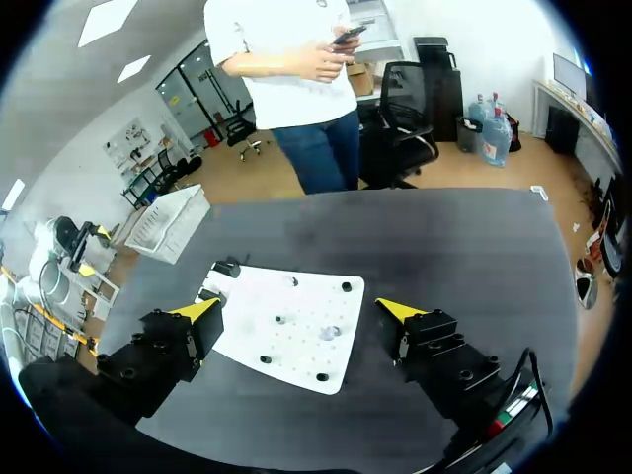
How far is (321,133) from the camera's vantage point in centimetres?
58.6

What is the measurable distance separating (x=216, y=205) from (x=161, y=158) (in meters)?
2.957

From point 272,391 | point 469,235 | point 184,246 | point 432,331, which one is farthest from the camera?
point 184,246

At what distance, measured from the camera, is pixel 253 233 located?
0.432 m

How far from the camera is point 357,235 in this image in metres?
0.327

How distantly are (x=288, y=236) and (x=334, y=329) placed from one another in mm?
200

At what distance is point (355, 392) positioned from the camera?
17.8cm

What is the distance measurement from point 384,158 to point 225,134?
4254mm

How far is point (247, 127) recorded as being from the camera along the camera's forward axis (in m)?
2.569

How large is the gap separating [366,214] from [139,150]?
4.539 meters

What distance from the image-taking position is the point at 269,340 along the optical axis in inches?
10.06

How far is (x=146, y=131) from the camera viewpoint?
9.921 ft

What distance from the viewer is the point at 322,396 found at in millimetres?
187

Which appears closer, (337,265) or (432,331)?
(432,331)

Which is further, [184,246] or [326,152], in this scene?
[326,152]

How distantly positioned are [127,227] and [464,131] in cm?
478.2

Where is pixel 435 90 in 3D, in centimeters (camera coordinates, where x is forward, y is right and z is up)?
(120.5, 111.1, 118.2)

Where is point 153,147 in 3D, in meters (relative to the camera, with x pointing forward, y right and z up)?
(3.264, -3.132, 1.715)

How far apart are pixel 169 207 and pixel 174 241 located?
0.319 m

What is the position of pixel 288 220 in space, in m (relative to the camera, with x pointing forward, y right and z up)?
(0.415, -0.031, 0.019)

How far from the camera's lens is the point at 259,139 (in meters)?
3.276

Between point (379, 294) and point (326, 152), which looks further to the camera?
point (326, 152)

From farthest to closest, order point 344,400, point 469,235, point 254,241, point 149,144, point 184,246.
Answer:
point 149,144 > point 184,246 > point 254,241 > point 469,235 > point 344,400
